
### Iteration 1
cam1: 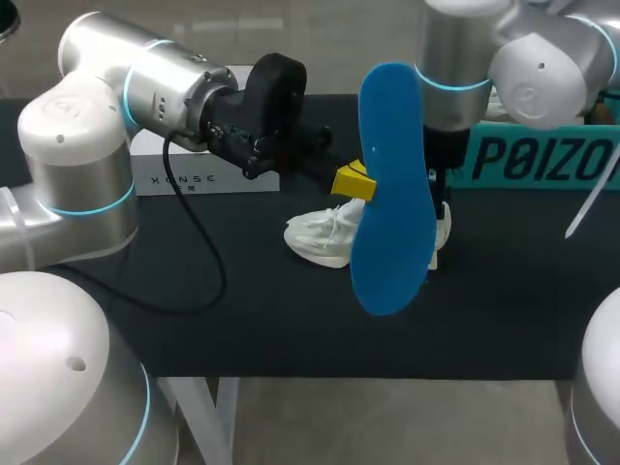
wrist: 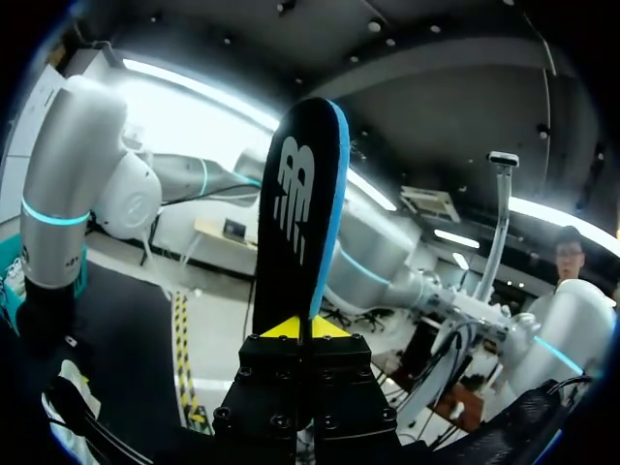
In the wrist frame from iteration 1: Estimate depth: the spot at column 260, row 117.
~2.49 m

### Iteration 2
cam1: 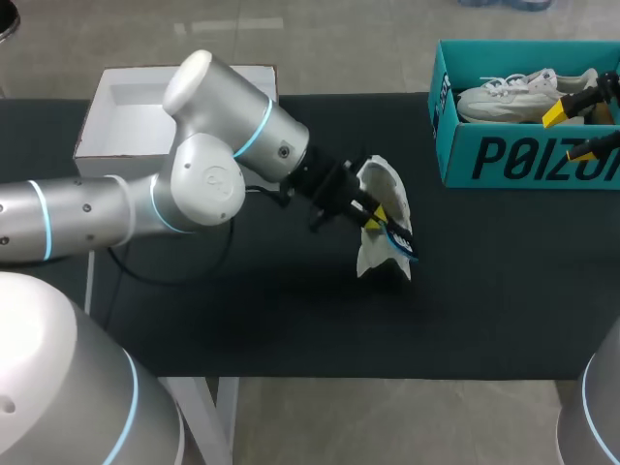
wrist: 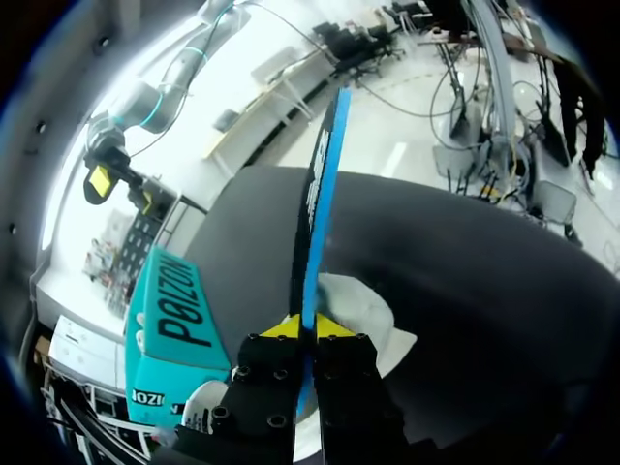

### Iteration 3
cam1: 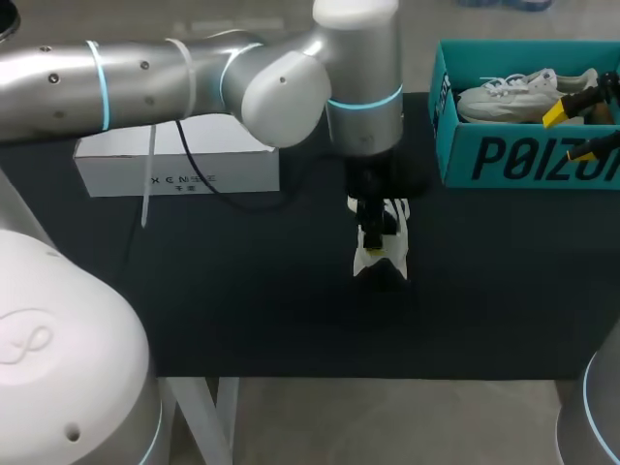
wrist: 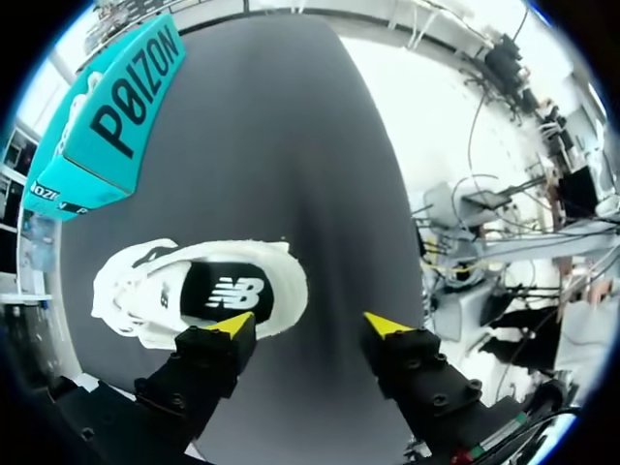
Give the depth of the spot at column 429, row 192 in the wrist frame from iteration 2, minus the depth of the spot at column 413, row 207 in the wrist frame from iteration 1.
-3.51 m
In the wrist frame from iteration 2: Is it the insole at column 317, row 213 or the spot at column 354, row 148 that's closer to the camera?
the insole at column 317, row 213
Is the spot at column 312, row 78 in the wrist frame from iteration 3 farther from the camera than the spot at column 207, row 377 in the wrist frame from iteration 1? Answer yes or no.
no
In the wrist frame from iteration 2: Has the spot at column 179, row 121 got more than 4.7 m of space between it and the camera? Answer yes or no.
no
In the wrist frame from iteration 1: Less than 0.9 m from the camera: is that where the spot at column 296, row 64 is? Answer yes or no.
no
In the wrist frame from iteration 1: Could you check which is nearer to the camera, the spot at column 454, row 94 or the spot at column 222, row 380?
the spot at column 222, row 380
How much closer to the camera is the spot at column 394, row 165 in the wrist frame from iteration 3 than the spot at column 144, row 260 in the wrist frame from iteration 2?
1.74 m
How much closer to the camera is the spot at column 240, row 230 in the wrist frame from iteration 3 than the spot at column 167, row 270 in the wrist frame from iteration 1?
2.08 m
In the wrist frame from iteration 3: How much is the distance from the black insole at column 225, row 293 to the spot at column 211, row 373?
~0.13 m
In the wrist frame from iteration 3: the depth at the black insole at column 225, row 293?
~0.18 m
